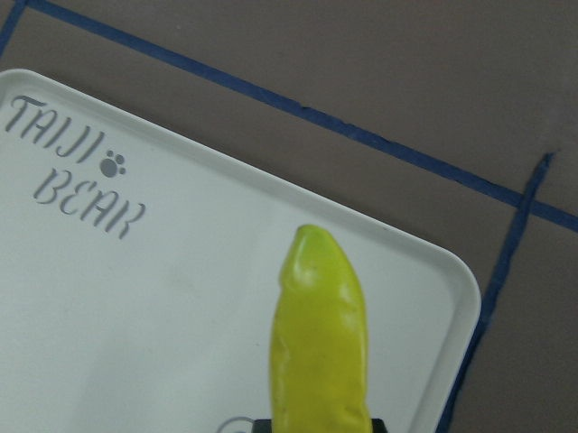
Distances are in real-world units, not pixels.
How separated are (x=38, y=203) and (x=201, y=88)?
0.480 ft

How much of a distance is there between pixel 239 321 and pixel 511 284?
0.605 ft

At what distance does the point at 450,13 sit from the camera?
0.300 m

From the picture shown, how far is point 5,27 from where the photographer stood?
32.6 centimetres

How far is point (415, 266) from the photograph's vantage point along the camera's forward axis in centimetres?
28.3

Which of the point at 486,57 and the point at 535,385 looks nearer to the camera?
the point at 535,385

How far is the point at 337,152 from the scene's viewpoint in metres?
0.297

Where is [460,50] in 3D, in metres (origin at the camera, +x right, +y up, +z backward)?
(0.121, 0.120, -0.297)

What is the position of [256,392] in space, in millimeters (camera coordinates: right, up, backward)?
(-22, -117, -282)

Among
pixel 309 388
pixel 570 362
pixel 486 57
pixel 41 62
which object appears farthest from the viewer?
pixel 41 62

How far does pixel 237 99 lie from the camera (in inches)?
12.05

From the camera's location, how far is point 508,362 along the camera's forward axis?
275mm

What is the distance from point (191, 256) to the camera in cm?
29.5

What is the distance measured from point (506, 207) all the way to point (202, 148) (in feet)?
0.696

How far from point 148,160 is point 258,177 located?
8.3 centimetres

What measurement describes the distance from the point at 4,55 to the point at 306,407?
0.350m

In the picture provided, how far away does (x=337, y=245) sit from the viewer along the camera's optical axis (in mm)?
152

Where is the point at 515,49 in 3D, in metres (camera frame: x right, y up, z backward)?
(0.159, 0.120, -0.294)

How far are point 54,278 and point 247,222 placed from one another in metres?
0.144

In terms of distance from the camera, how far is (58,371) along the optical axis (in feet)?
0.963

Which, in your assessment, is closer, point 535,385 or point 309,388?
point 309,388

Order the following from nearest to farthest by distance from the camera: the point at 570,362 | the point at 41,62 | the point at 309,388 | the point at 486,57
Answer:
the point at 309,388 → the point at 570,362 → the point at 486,57 → the point at 41,62
